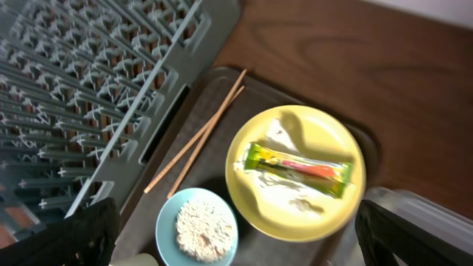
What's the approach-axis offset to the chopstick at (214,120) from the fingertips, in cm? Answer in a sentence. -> The approach-axis offset between the TCP and the chopstick at (214,120) is 27.6cm.
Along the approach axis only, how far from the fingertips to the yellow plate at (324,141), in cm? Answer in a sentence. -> In the gripper's forward direction, the gap from the tips to the yellow plate at (324,141) measures 23.0cm.
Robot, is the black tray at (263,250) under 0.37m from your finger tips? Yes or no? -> yes
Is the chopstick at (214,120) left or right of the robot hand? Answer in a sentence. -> Relative to my fingers, the chopstick at (214,120) is on my left.
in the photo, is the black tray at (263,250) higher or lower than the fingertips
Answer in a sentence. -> In the photo, the black tray at (263,250) appears lower than the fingertips.
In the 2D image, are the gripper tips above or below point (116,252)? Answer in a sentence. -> In the 2D image, the gripper tips are above point (116,252).
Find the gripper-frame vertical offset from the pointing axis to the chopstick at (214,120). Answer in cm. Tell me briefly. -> Move 6.8cm down.
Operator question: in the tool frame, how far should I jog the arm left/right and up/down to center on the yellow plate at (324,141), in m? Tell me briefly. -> Move the gripper 0.124m right and 0.080m down.
